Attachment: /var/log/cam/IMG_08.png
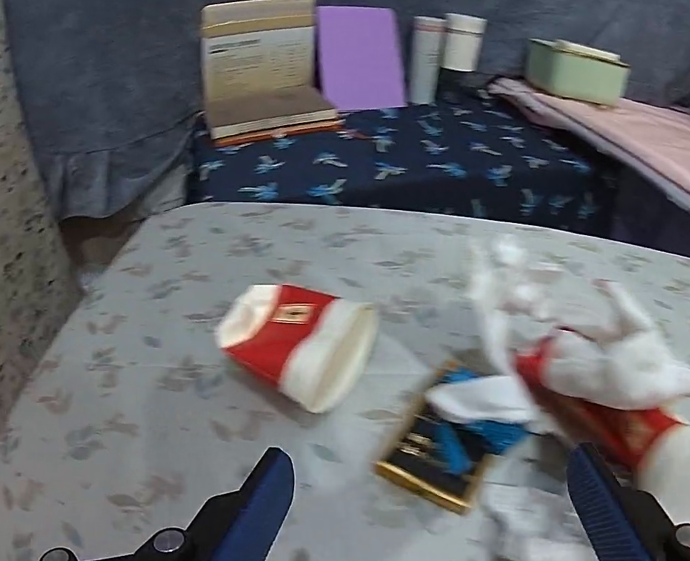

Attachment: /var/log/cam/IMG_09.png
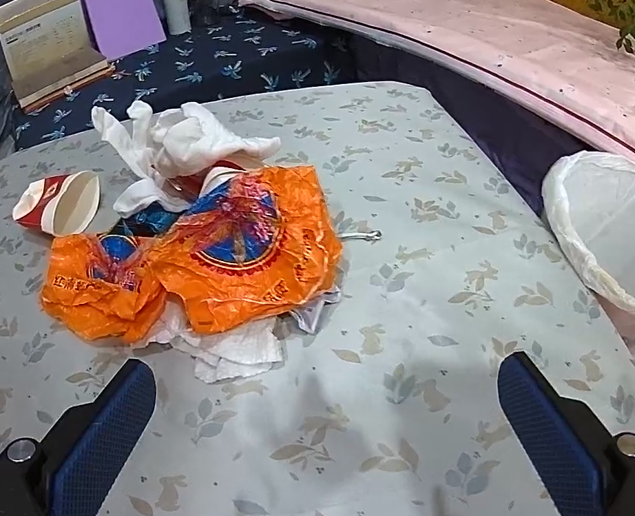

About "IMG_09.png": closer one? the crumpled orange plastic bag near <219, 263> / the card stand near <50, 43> The crumpled orange plastic bag.
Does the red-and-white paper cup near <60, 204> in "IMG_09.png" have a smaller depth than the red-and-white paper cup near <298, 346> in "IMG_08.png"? No.
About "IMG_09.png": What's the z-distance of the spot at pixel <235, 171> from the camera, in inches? 10.5 inches.
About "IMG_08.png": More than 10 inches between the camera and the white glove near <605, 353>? No.
